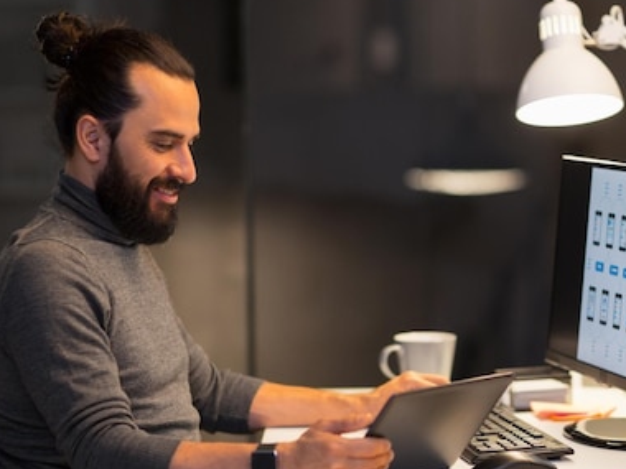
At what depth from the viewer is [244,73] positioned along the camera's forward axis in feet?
13.9

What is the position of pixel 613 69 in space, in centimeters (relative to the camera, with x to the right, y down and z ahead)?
(99, -54, 451)

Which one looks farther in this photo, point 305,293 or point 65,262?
point 305,293

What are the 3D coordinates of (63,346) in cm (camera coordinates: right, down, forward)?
(-33, 15, 186)

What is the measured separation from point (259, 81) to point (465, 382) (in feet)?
8.38

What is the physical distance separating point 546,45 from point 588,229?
1.19 feet

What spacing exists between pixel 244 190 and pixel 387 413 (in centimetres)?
261

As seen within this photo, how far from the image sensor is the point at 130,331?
202 centimetres

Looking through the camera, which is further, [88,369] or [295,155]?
[295,155]

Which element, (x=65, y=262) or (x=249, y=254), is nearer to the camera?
(x=65, y=262)

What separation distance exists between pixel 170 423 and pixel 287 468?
0.35 m

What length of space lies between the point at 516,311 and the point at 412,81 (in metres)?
0.81

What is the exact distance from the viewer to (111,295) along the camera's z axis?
78.6 inches

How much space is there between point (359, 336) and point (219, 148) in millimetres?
728

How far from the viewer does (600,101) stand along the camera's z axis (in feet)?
7.64

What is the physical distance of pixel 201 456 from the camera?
181 centimetres

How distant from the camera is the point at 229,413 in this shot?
7.62 ft

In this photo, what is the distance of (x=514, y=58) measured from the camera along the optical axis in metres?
4.31

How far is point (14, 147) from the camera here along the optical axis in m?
3.46

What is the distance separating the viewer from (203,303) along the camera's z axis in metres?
4.25

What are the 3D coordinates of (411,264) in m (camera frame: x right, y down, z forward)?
(0.31, 0.09, 4.29)
